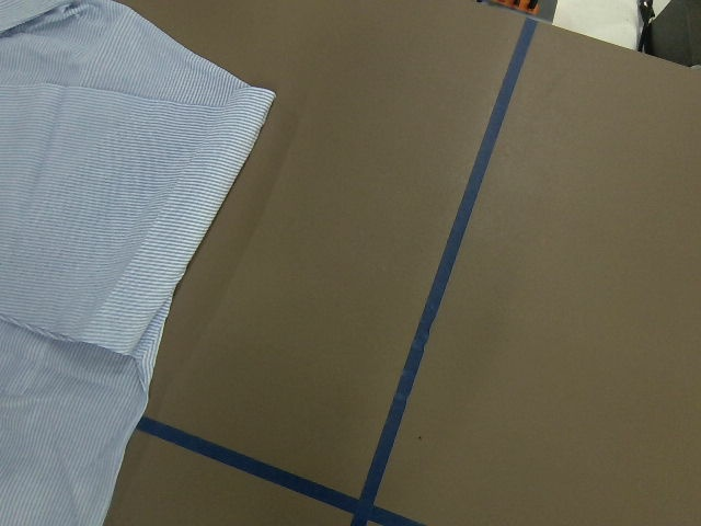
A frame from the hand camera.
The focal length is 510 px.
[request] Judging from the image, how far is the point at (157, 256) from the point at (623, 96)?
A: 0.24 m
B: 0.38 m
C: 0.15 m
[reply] B
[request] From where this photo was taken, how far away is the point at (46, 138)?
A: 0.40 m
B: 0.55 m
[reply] A
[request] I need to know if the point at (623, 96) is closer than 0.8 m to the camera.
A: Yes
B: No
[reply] A
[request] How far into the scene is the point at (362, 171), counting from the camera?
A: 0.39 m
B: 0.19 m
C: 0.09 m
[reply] A
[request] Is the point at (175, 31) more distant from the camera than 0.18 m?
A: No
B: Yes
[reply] B
